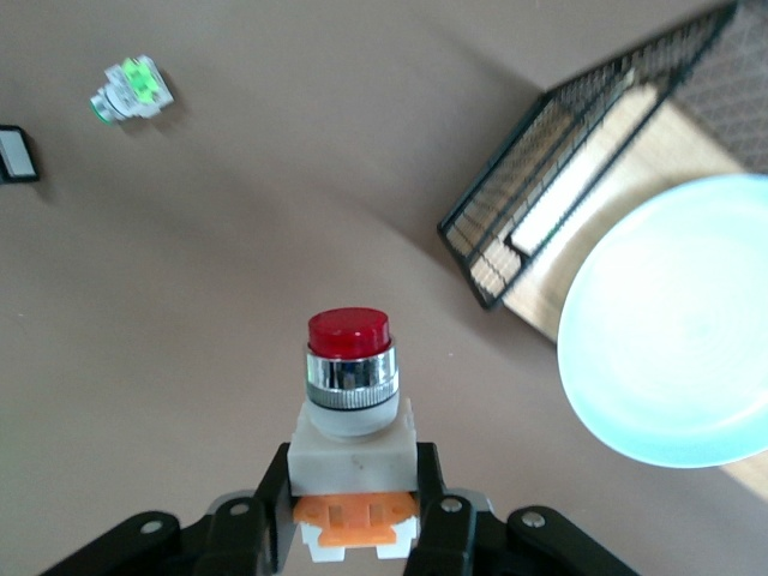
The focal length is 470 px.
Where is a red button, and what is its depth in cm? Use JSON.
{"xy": [342, 333], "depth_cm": 12.4}
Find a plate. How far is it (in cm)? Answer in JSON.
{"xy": [663, 339], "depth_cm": 29.7}
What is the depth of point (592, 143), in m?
0.27
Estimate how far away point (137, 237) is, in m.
0.45
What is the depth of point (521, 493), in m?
0.52
